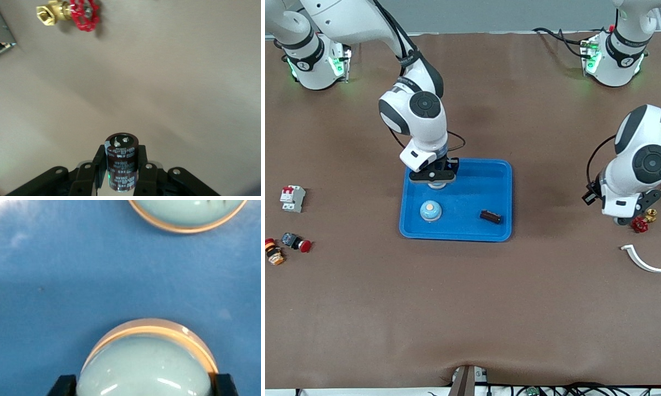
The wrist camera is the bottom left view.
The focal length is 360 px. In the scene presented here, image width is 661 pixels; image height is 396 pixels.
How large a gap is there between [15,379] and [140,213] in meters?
0.104

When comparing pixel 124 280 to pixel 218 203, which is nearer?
pixel 218 203

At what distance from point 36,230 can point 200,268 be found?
8.2cm

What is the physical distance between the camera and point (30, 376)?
7.47 inches

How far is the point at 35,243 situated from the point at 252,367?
12.3 centimetres

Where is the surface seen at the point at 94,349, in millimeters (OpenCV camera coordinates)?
(-15, 22, 163)

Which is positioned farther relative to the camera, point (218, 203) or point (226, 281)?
point (226, 281)

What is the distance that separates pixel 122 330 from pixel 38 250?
2.29 inches

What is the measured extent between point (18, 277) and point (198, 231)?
90 mm

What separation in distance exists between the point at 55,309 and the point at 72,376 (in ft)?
0.122

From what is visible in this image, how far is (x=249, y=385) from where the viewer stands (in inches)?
7.17

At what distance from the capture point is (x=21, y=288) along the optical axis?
18.2 centimetres

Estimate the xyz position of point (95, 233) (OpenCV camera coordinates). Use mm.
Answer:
(-17, -32, 175)

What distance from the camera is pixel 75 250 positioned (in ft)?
0.582

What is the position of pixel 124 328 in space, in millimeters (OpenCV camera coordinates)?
(-2, 13, 164)

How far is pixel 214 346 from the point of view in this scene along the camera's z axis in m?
0.180

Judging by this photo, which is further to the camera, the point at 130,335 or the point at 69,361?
the point at 69,361

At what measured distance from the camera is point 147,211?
149 mm

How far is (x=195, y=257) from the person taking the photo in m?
0.173

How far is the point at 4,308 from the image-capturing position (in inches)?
7.27

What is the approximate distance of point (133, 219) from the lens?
17.3 cm
